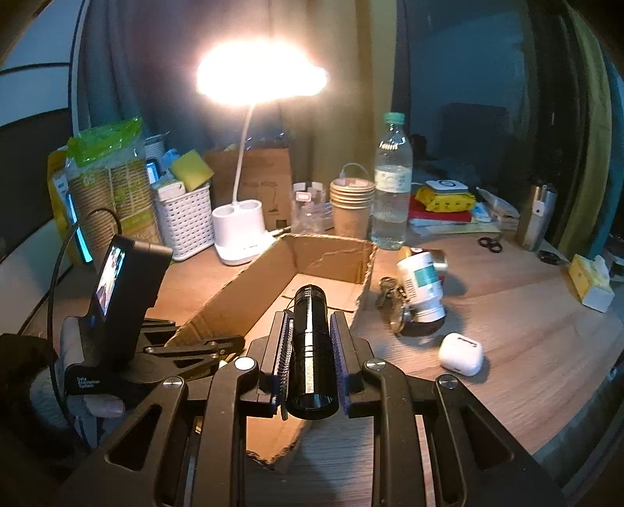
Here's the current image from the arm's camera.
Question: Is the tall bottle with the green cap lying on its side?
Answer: No, it is standing upright.

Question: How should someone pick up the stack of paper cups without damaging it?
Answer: Gently, without squeezing hard

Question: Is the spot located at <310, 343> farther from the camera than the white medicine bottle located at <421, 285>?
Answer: No.

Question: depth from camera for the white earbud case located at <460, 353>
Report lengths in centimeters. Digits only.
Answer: 19.5

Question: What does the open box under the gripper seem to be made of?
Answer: Brown cardboard

